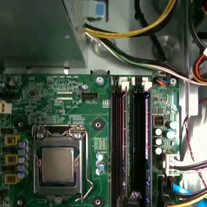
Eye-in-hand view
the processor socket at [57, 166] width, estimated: 0.031 m
